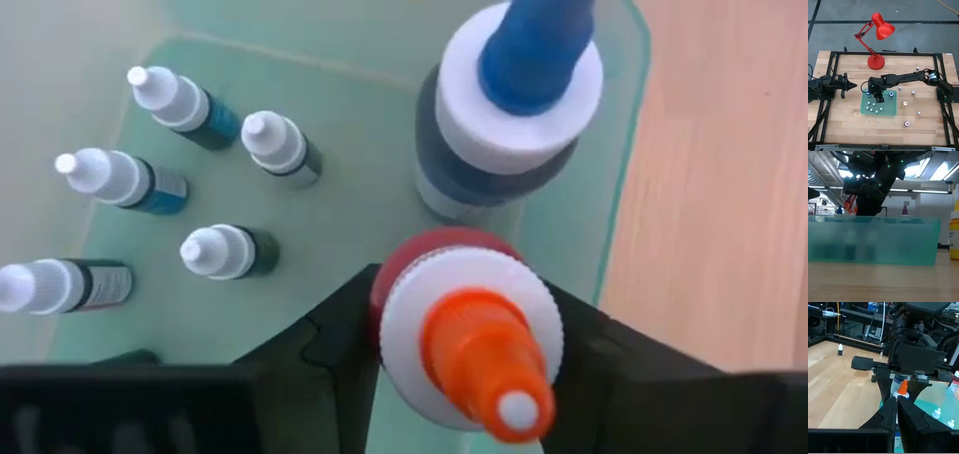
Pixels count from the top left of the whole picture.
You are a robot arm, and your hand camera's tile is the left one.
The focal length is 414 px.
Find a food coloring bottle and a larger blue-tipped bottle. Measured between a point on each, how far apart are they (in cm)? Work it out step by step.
Food coloring bottle: at (467, 321), depth ≈ 5.9 cm
Larger blue-tipped bottle: at (516, 97), depth ≈ 6.4 cm
Difference in the image plane ≈ 3.5 cm
Depth difference = 6.4 - 5.9 = 0.5 cm
Total distance = sqrt(difference in the image plane^2 + depth difference^2) = sqrt(3.5^2 + 0.5^2) = 3.5 cm
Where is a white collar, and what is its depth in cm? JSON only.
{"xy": [403, 280], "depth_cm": 7.0}
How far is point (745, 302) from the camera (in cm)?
15.4
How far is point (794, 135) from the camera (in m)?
0.161
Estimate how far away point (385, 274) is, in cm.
8.7
